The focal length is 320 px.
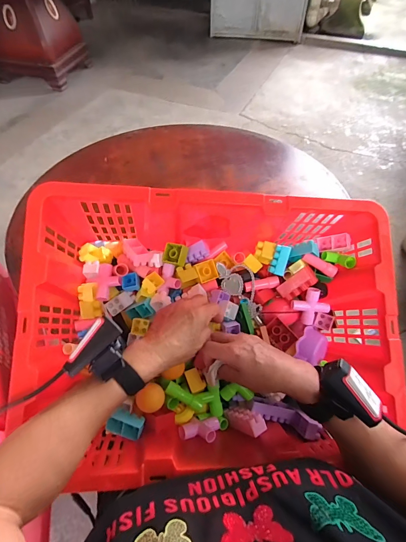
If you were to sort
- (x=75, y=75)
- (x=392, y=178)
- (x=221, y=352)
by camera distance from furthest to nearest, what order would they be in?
1. (x=75, y=75)
2. (x=392, y=178)
3. (x=221, y=352)

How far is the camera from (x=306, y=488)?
28.0 cm

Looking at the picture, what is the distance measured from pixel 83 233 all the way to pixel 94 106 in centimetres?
188.7

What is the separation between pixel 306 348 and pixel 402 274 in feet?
3.498

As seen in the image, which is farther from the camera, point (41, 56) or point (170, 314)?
point (41, 56)

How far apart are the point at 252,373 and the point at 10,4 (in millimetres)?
2471

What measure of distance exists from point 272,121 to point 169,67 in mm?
979

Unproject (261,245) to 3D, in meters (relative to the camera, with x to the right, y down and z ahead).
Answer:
(0.094, -0.041, 0.507)

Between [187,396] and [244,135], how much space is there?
792 millimetres

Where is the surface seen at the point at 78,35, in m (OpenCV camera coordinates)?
(-0.841, -1.592, 2.145)

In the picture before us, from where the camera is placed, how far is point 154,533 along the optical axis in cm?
25.0

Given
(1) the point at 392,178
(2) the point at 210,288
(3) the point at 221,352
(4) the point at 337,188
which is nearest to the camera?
(3) the point at 221,352

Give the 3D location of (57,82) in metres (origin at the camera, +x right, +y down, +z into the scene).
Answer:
(-0.937, -1.216, 2.047)

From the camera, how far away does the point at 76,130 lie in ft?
6.222

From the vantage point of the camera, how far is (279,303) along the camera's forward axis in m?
0.498

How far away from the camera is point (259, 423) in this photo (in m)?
0.422

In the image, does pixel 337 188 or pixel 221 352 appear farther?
pixel 337 188

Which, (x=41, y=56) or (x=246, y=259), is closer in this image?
(x=246, y=259)

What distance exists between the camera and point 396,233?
4.819 ft

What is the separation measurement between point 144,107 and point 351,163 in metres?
1.270

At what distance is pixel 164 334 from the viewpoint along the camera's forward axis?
38.9 cm

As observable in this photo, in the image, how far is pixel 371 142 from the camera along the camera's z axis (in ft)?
5.820

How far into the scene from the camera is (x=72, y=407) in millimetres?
320
